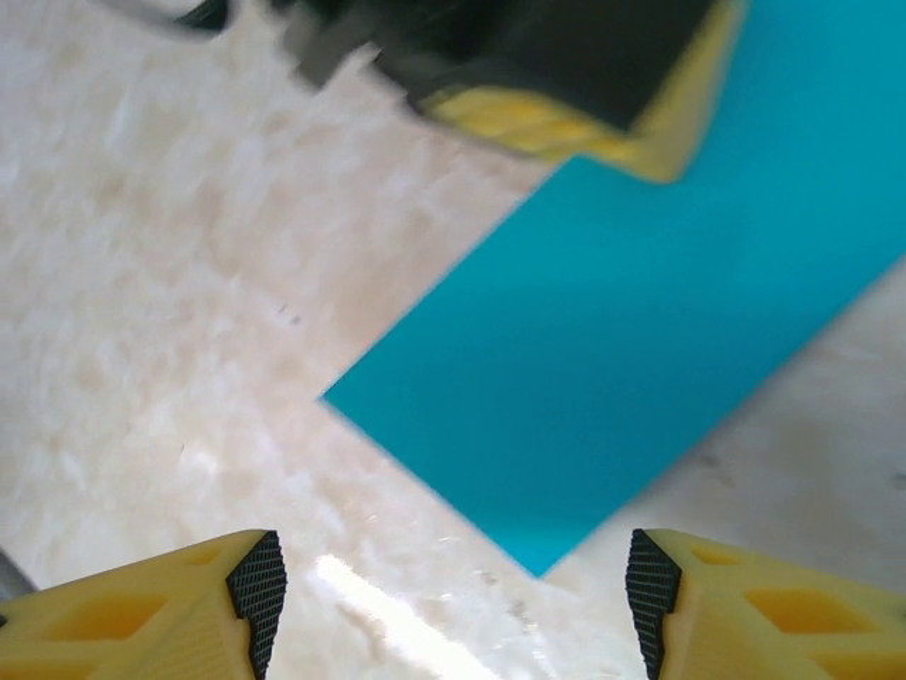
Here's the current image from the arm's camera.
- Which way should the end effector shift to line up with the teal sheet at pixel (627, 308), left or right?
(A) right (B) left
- A
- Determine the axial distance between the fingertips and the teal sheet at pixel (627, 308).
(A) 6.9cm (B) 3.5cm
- A
